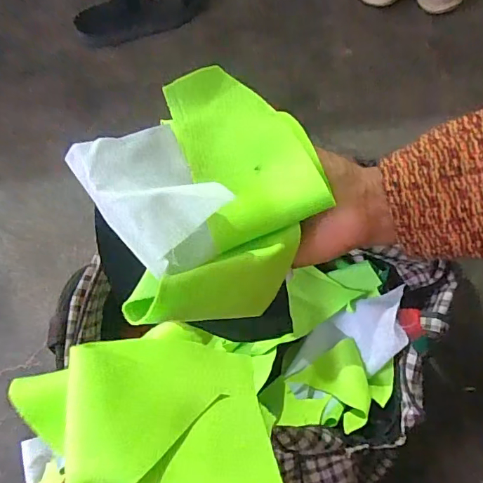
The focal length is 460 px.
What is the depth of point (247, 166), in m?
0.293
